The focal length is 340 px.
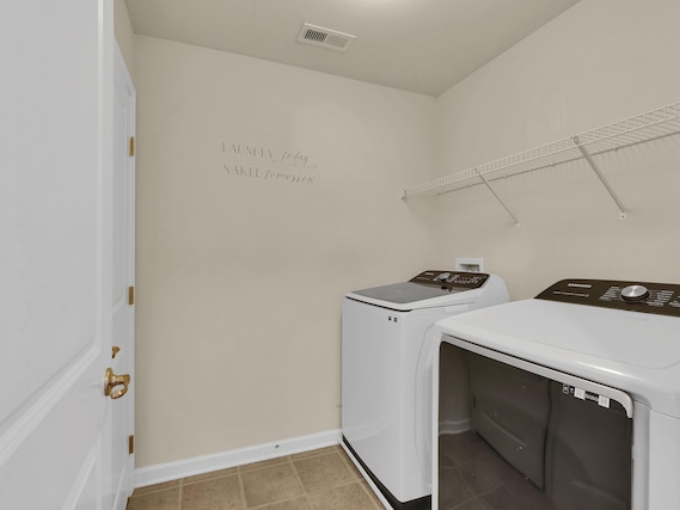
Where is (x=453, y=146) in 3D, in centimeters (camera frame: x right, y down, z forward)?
(83, -80, 253)

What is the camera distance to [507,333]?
117 cm

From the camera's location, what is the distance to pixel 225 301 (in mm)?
2096

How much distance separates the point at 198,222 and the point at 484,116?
1.94 meters

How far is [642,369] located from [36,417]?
46.4 inches

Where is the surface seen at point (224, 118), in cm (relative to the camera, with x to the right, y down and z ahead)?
(-72, -84, 209)

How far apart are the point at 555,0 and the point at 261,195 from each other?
1829 millimetres

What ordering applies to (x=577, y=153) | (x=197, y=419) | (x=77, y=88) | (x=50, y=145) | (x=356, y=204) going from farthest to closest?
1. (x=356, y=204)
2. (x=197, y=419)
3. (x=577, y=153)
4. (x=77, y=88)
5. (x=50, y=145)

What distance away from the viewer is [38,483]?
0.44 m

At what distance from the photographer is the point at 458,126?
2485 mm

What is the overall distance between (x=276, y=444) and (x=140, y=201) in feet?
5.63

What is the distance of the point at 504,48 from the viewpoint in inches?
81.5

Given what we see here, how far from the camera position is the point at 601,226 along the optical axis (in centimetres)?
162

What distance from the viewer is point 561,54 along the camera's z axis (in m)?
1.79

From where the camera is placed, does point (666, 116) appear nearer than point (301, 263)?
Yes

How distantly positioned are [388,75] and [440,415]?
214 centimetres

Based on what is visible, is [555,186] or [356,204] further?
[356,204]

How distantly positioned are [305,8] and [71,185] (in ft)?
5.40

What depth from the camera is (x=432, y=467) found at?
1652 millimetres

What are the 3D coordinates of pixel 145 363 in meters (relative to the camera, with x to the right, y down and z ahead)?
(-1.12, 0.62, 1.92)

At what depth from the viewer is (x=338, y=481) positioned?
1.96 m

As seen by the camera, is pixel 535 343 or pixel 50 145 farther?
pixel 535 343

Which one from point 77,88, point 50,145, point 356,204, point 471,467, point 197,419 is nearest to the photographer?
point 50,145
